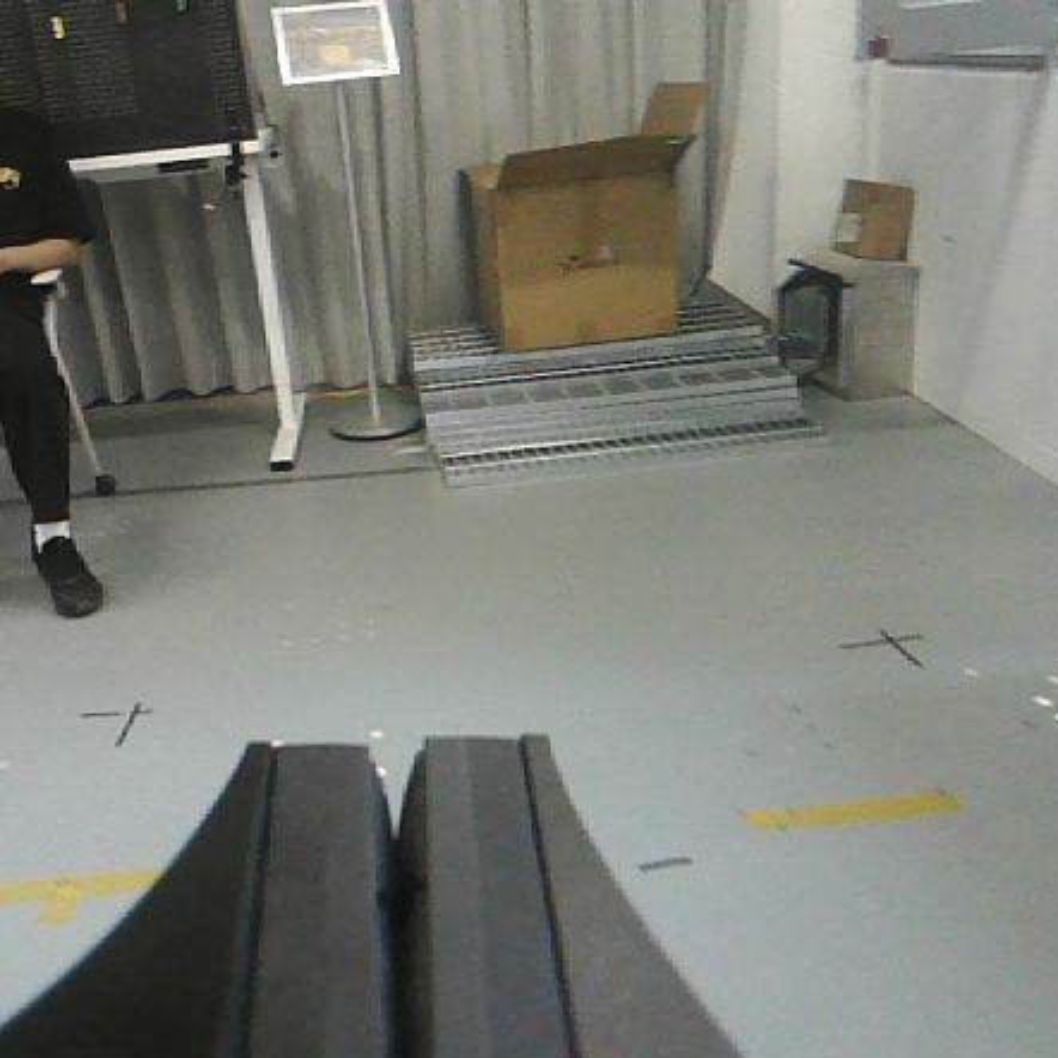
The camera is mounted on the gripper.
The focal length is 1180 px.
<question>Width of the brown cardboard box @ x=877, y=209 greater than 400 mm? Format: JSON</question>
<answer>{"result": false}</answer>
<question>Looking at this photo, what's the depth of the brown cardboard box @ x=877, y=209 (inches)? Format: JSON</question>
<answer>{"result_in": 125.6}</answer>
